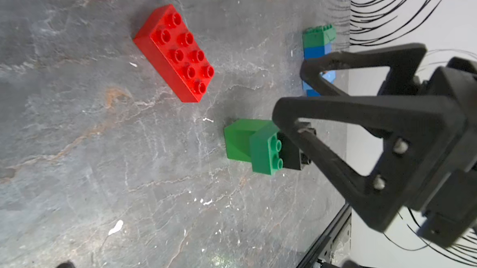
Looking at the green square brick at (265, 144), how wide is it?
About 0.026 metres.

What's the z-distance of the green square brick at (265, 144) from the camera?
About 0.231 metres.

